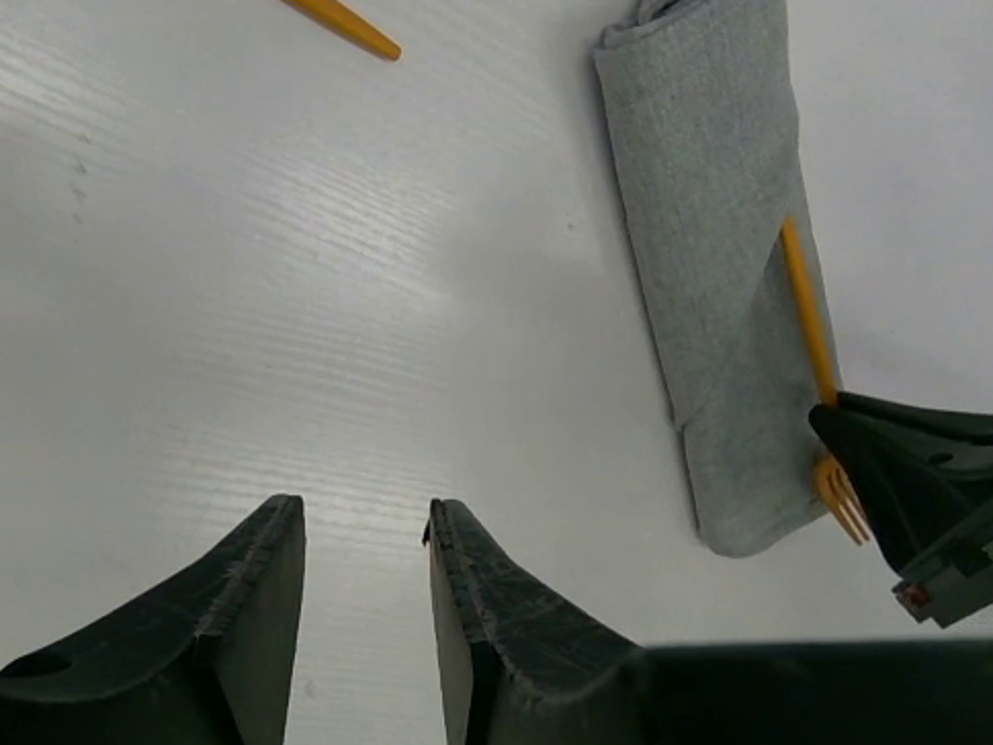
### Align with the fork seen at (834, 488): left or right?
right

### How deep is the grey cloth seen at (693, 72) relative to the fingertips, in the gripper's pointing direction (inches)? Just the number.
7.7

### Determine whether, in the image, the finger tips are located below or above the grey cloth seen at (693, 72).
below

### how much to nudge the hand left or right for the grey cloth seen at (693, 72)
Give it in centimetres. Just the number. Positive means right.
11.2

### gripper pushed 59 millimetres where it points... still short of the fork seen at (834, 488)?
yes

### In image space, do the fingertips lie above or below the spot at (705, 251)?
below

